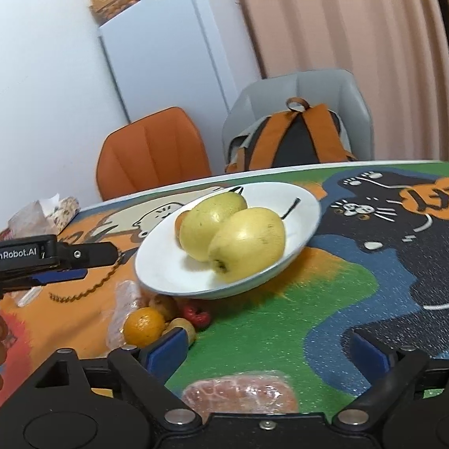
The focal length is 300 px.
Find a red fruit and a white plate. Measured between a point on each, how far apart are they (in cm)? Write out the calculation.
Red fruit: at (194, 313), depth ≈ 23.9 cm
White plate: at (165, 270), depth ≈ 30.5 cm
Gap across the image ≈ 5.9 cm
Depth gap = 30.5 - 23.9 = 6.6 cm
Straight-line distance = √(gap across the image² + depth gap²) = √(5.9² + 6.6²) = 8.9 cm
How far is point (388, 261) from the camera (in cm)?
26.0
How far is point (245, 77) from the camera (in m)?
1.092
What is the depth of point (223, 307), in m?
0.266
